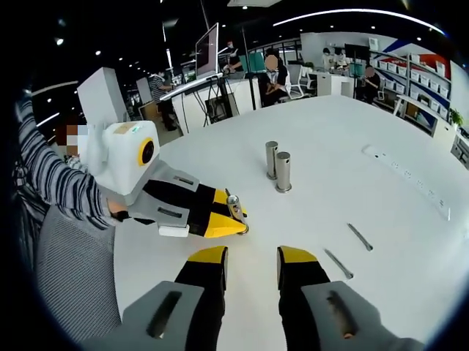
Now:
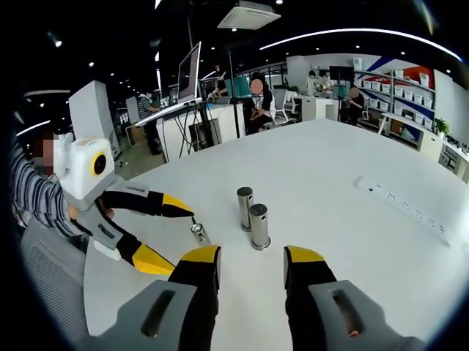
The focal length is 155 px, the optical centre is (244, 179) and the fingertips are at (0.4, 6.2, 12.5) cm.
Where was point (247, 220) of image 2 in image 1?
[272, 169]
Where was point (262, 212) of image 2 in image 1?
[286, 157]
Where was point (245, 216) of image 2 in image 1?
[270, 166]
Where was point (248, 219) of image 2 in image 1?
[273, 167]
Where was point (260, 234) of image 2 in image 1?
[284, 176]
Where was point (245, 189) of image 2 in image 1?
[272, 143]
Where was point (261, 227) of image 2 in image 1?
[285, 170]
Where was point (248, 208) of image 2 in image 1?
[274, 156]
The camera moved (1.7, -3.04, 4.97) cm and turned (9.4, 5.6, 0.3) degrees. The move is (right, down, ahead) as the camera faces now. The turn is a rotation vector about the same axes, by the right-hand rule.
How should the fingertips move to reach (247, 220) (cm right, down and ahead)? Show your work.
Same point in image 1: (272, 169)
Lens distortion: small
Without the rotation = (272, 169) rotated by (-9.4, -5.6, -0.3) degrees = (257, 194)
Disparity in y = 194 - 220 = -26 px
Pixels from centre = 194 - 179 = 15 px
Depth = (focal length × move down - pixels from centre × move ahead) / disparity = (155 × (-3.04) - 15 × 4.97) / (-26) = (-471.2 - 74.55) / (-26) = -545.75 / (-26) = 21.0 cm
Right of the camera = (x - centre x) × depth / focal length = (247 - 244) × 21.0 / 155 = 0.4 cm
Down from the camera = (y - centre y) × depth / focal length = (220 - 179) × 21.0 / 155 = 5.6 cm
Offset = (right, down, depth) - fingertips = (0.4, 5.6, 21.0) - (0.4, 6.2, 12.5) = (0.0, -0.6, 8.5) cm
Between the fingers? no
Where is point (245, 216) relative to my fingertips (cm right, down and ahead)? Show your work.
Same point in image 1: (270, 166)
Lens distortion: small
Without the rotation = (270, 166) rotated by (-9.4, -5.6, -0.3) degrees = (255, 191)
Disparity in y = 191 - 216 = -25 px
Pixels from centre = 191 - 179 = 12 px
Depth = (focal length × move down - pixels from centre × move ahead) / disparity = (155 × (-3.04) - 12 × 4.97) / (-25) = (-471.2 - 59.64) / (-25) = -530.84 / (-25) = 21.2 cm
Right of the camera = (x - centre x) × depth / focal length = (245 - 244) × 21.2 / 155 = 0.1 cm
Down from the camera = (y - centre y) × depth / focal length = (216 - 179) × 21.2 / 155 = 5.1 cm
Offset = (right, down, depth) - fingertips = (0.1, 5.1, 21.2) - (0.4, 6.2, 12.5) = (-0.3, -1.1, 8.7) cm
Between the fingers? no
